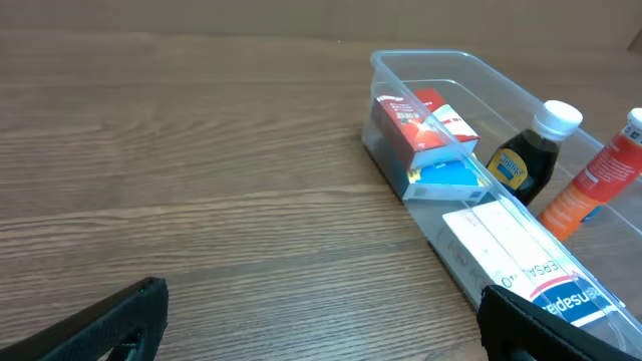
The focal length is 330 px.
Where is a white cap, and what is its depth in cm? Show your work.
Pixel: (558, 116)
Edges: (539, 109), (573, 132)
Apparent size = √((573 - 539)² + (132 - 109)²) = 41 px
True size ≈ 3.0 cm
Distance = focal length × true size / apparent size = 330 × 3.0 / 41 = 24.1 cm
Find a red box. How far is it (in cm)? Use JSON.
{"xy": [422, 150], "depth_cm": 28.6}
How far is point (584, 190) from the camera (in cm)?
24.5
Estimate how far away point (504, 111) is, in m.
0.337
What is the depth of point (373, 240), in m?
0.284
